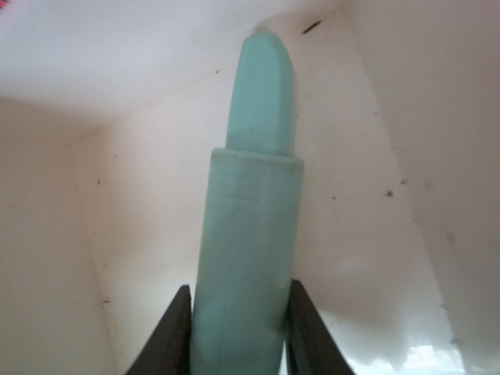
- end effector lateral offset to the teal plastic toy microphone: right: 0.5 centimetres
